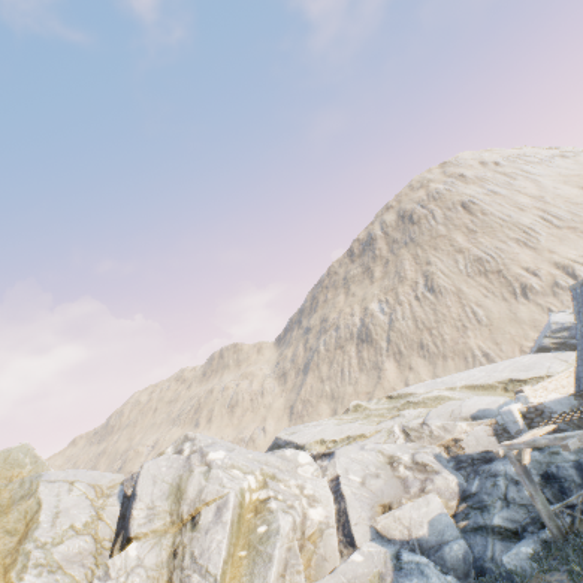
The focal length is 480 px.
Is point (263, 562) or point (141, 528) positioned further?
point (141, 528)

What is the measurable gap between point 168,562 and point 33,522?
513 cm

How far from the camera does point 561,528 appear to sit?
13210 mm

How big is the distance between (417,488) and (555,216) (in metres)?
72.5

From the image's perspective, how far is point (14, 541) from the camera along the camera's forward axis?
1453cm

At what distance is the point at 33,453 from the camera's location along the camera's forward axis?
2206cm

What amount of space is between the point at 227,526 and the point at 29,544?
6.26 metres

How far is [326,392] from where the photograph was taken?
78934mm

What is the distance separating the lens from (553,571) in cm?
1214

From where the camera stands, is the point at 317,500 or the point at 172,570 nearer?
the point at 172,570

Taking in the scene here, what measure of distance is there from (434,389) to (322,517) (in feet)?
60.4

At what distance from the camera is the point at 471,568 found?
1399cm

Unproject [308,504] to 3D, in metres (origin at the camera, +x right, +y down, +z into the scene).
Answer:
(0.56, 7.19, 15.70)

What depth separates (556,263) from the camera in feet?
222

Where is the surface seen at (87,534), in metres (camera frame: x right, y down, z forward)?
(-6.87, 8.23, 15.50)

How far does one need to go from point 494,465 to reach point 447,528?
3381 mm

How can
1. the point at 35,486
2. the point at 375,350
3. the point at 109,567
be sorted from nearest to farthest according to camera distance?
the point at 109,567
the point at 35,486
the point at 375,350

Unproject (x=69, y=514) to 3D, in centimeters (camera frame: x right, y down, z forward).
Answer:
(-763, 773, 1583)

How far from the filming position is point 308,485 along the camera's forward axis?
16.3 m

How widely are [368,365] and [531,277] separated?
2669 centimetres

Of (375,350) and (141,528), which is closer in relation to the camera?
(141,528)

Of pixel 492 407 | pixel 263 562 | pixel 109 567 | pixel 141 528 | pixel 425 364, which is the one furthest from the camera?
pixel 425 364

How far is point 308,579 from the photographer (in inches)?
546
